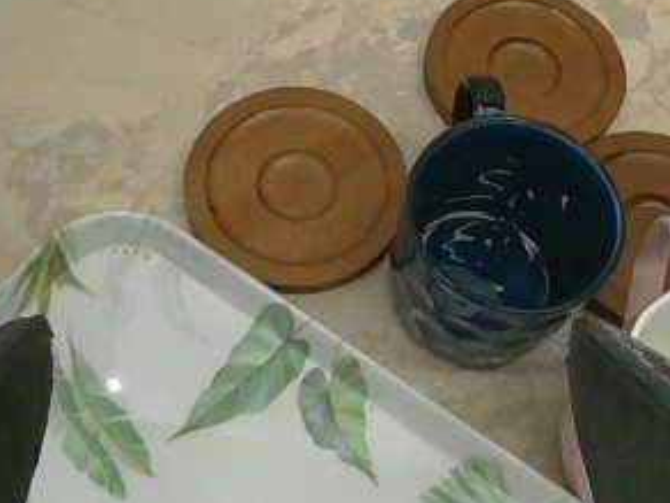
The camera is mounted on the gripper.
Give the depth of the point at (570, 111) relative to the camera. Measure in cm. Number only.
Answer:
46.7
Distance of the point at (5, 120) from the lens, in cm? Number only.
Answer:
45.2
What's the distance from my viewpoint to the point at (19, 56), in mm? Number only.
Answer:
468
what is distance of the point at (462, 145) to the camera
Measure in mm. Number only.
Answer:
374
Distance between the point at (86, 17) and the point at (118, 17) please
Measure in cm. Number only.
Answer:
1.7
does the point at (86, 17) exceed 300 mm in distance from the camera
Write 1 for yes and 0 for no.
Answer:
1
